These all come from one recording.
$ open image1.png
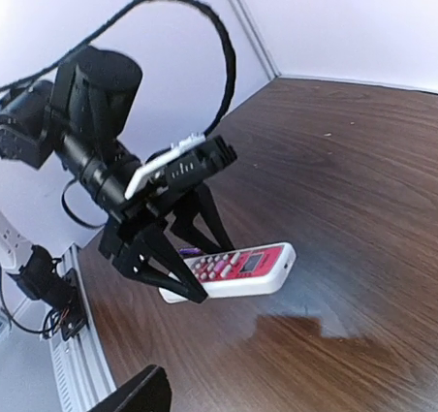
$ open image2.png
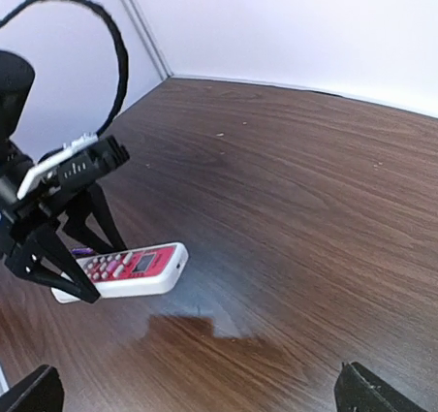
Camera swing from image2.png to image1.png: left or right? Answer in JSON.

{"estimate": "left"}

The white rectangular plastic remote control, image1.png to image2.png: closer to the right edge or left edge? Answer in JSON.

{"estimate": "left edge"}

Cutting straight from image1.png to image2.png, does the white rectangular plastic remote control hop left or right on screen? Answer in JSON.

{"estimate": "left"}

